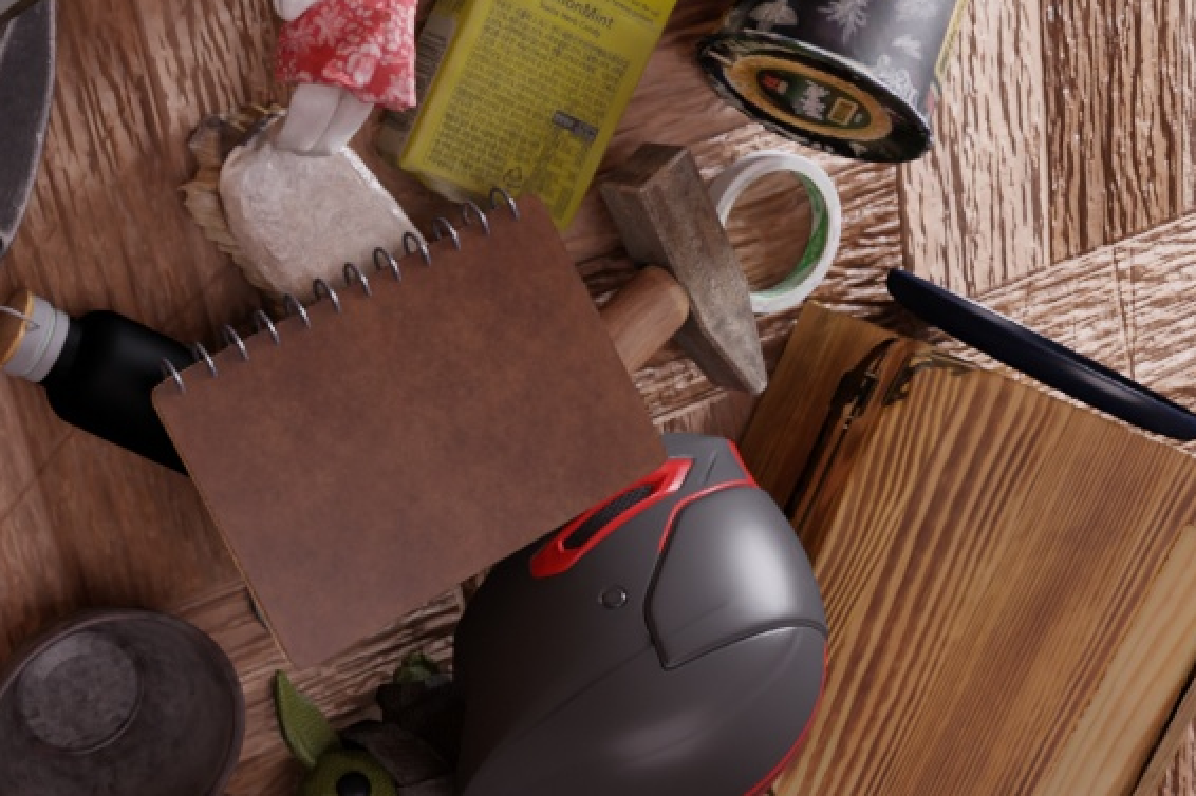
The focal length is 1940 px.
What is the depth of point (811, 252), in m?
1.127
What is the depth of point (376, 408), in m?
0.959
